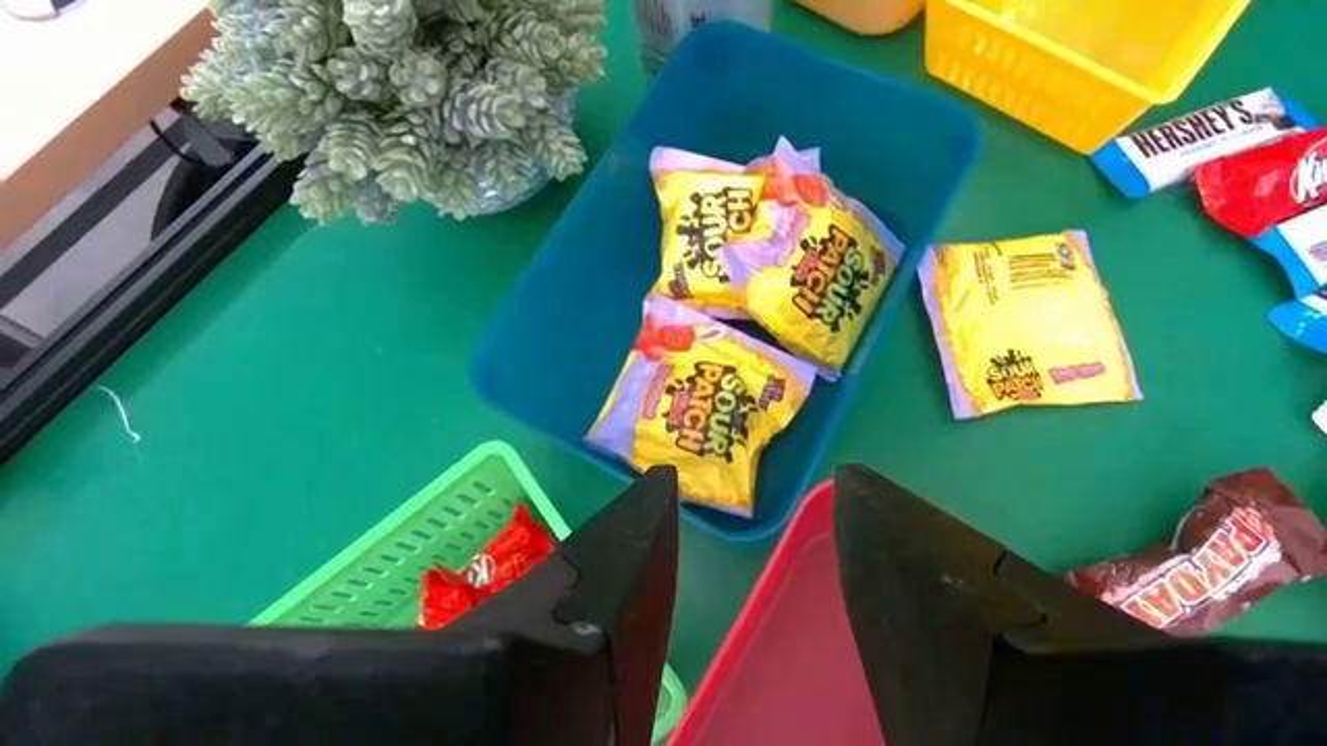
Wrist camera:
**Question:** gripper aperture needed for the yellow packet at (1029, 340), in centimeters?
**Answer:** 7.6

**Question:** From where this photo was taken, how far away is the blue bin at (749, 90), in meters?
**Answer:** 0.298

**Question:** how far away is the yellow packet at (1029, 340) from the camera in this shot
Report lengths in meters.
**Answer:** 0.278

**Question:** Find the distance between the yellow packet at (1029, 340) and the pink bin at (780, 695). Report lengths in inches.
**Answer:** 6.9

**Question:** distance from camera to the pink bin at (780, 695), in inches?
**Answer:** 10.0

